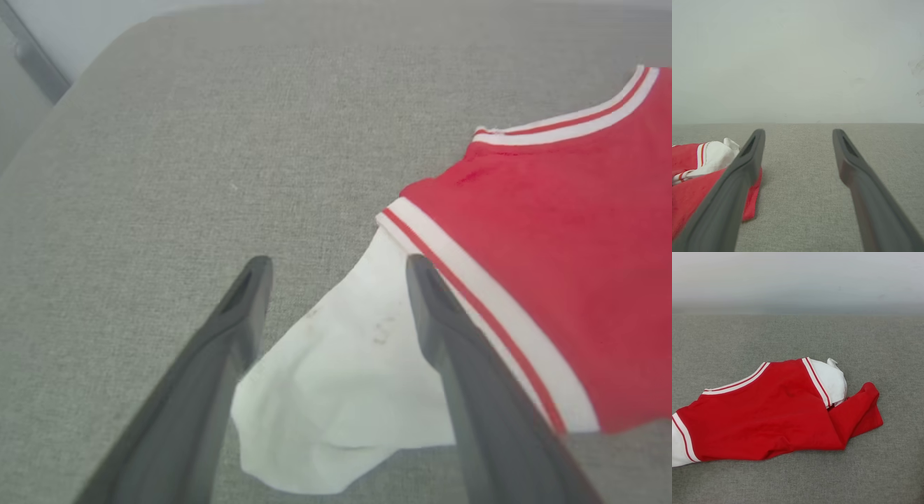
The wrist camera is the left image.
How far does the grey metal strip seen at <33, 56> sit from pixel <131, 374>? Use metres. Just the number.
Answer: 0.747
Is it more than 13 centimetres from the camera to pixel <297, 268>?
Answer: yes
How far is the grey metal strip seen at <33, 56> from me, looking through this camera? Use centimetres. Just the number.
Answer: 59.8
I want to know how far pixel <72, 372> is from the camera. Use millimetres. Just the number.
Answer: 166
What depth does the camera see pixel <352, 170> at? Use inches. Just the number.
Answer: 7.9
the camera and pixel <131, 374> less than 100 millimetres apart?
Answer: no
